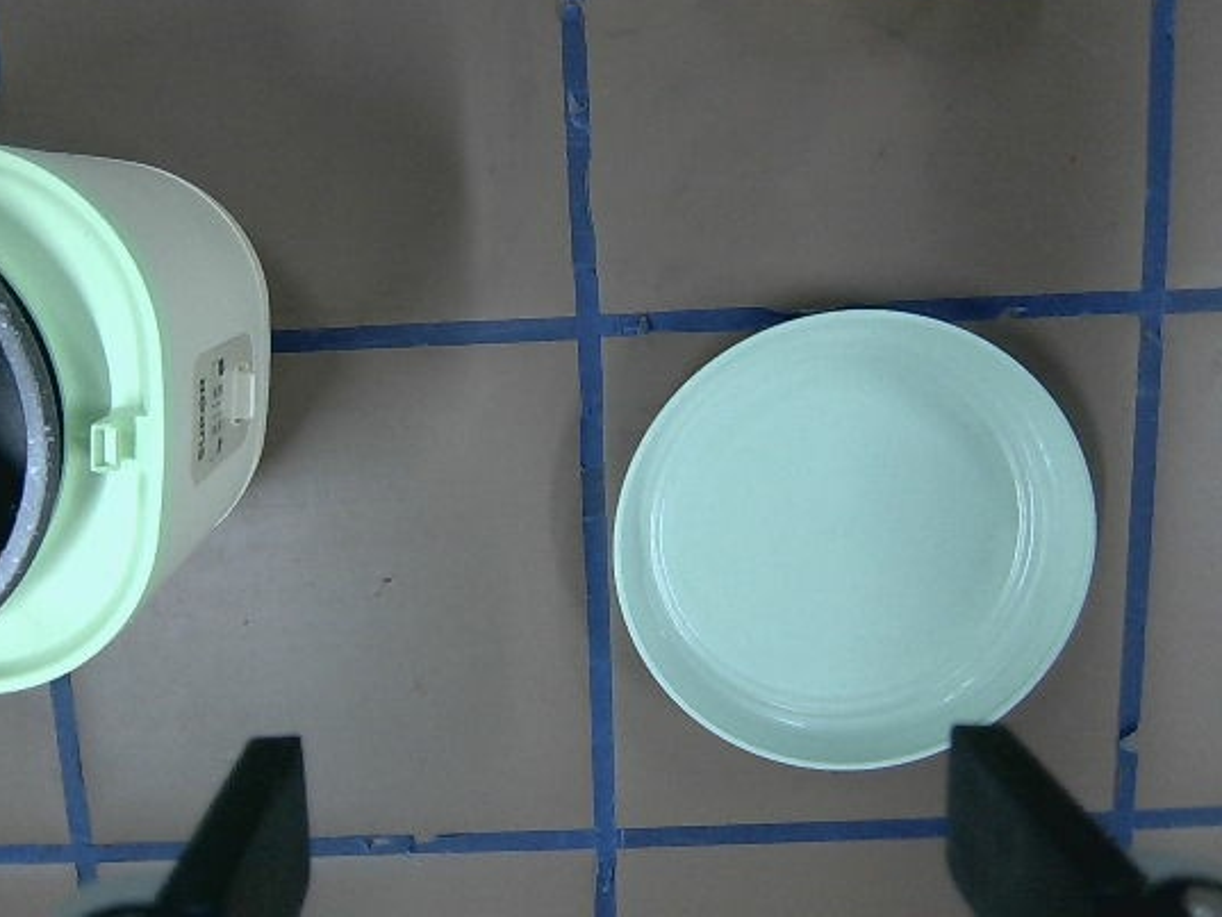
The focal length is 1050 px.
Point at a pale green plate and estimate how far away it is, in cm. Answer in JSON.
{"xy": [852, 542], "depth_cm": 45.7}
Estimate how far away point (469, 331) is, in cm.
45.2
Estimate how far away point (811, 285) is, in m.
0.45
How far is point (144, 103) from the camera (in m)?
0.44
